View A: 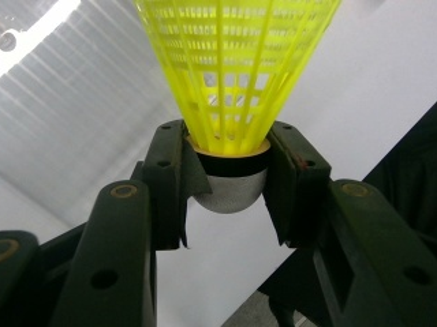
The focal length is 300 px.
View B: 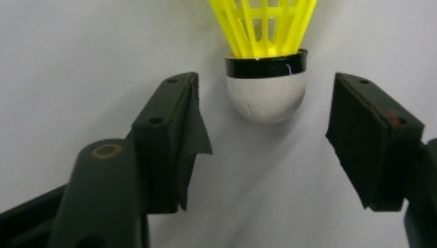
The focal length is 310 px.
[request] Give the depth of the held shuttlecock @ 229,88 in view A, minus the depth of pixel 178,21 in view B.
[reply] -34 millimeters
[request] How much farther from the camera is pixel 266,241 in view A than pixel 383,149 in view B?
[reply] 178 millimeters
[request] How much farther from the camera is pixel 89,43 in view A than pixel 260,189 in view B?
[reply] 73 millimeters
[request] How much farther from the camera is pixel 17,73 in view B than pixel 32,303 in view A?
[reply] 59 millimeters
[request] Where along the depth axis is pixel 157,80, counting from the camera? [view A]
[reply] 207 millimeters
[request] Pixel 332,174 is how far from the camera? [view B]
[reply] 124 millimeters
